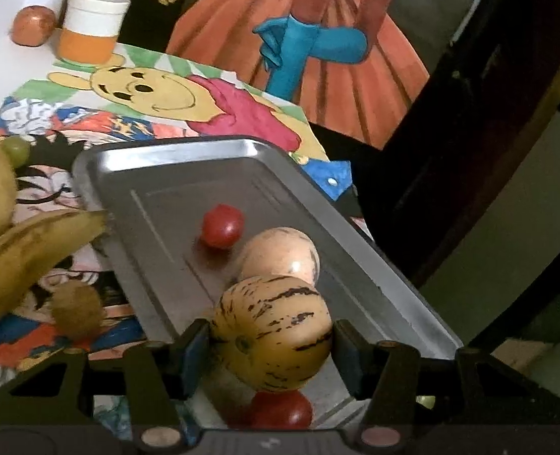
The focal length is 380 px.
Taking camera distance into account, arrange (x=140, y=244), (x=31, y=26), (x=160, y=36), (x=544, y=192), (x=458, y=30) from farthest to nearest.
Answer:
(x=458, y=30) > (x=160, y=36) > (x=544, y=192) > (x=31, y=26) > (x=140, y=244)

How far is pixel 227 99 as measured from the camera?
1.598ft

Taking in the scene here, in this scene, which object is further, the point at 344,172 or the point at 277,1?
the point at 277,1

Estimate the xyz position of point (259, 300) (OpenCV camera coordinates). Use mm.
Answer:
(-7, 27, 136)

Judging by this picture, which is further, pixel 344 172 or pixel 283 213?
pixel 344 172

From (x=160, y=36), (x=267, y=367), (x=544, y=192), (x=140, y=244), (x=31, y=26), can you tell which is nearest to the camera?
(x=267, y=367)

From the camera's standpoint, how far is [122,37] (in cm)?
66.5

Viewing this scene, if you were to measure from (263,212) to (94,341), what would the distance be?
0.18 m

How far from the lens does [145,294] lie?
0.613 ft

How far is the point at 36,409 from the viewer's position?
58mm

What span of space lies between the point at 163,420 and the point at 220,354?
0.270 feet

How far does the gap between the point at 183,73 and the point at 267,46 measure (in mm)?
320

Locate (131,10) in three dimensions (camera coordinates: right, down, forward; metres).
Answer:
(-0.299, -0.448, 0.629)

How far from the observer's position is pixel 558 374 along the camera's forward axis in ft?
2.17

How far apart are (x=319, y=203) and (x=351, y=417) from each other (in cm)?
19.1

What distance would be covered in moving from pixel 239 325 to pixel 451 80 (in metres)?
0.94

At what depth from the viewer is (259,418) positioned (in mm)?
153

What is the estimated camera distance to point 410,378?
0.08m

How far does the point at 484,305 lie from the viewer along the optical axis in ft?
2.33

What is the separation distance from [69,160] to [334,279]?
22.9 cm

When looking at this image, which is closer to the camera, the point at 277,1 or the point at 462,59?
the point at 277,1

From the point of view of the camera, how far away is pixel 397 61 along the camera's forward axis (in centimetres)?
79.9

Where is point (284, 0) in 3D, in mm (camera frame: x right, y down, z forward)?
(13, -472, 674)
